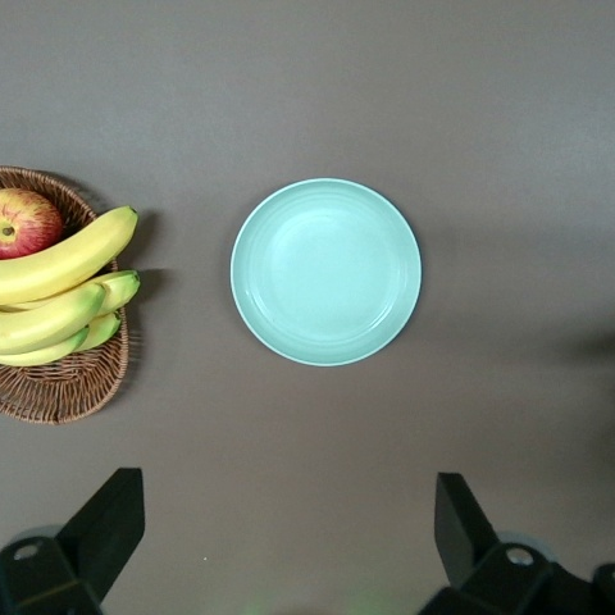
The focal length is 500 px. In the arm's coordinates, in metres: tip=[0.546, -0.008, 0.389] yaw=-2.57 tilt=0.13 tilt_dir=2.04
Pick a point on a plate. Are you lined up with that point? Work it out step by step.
Plate: at (324, 268)
Where the gripper would land: (316, 293)
Gap right in the image ≈ 0.009 m
Gap up in the image ≈ 0.027 m
Image right, in the arm's axes = (cos(yaw), sin(yaw)) = (cos(-2.57), sin(-2.57)) = (-0.841, -0.541)
Image up, in the arm's axes = (-sin(yaw), cos(yaw)) = (0.541, -0.841)
Move = gap right × image right + gap up × image up = 0.009 × (-0.841, -0.541) + 0.027 × (0.541, -0.841) = (0.007, -0.028) m
New position = tip + move = (0.546, -0.008) + (0.007, -0.028) = (0.553, -0.036) m
Length of the move = √(0.007² + (-0.028)²) = 0.029 m
Lined up (within 0.02 m)? 0.029 ≥ 0.02, so no
